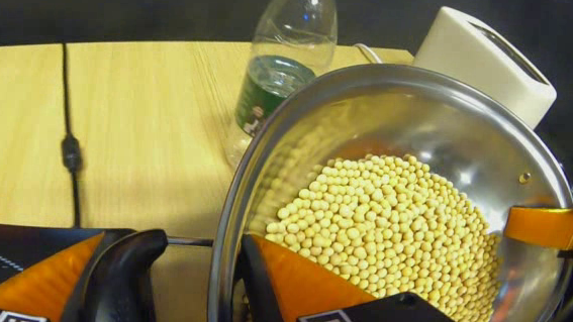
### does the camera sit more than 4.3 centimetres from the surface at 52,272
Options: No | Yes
Yes

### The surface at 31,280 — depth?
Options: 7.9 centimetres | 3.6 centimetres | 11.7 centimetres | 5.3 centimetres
7.9 centimetres

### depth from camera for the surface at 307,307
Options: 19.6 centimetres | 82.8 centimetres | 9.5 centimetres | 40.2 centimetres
9.5 centimetres

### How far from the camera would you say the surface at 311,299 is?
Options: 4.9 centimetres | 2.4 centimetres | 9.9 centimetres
9.9 centimetres

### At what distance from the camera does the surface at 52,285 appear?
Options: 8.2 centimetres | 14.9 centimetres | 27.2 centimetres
8.2 centimetres

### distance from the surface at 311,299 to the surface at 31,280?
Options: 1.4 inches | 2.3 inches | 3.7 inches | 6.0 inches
3.7 inches

